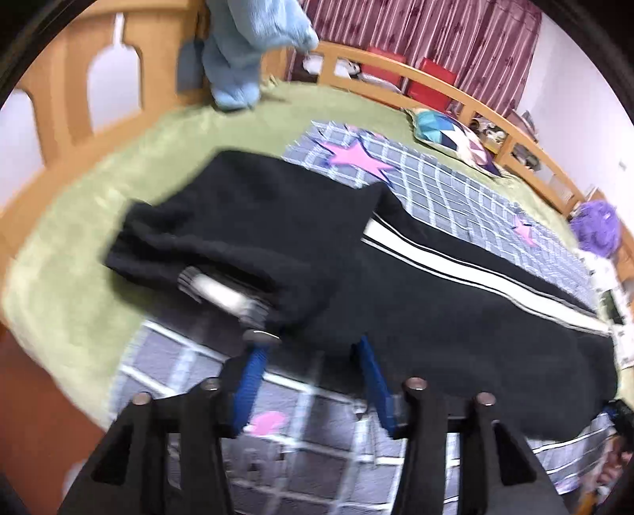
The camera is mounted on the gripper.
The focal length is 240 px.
Report the depth value at the surface at (294,156).
37.9 centimetres
Could you tell me how far apart the surface at (266,130) and the surface at (185,366) really are?
46.5 centimetres
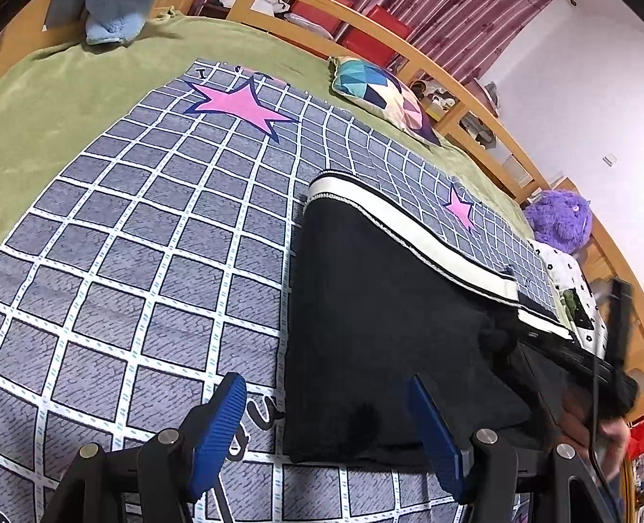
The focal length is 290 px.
Report the depth value at the surface at (354,441).
13.4 centimetres
Could you tell me how far apart the surface at (354,441) and the surface at (258,140) really are?
32.0 centimetres
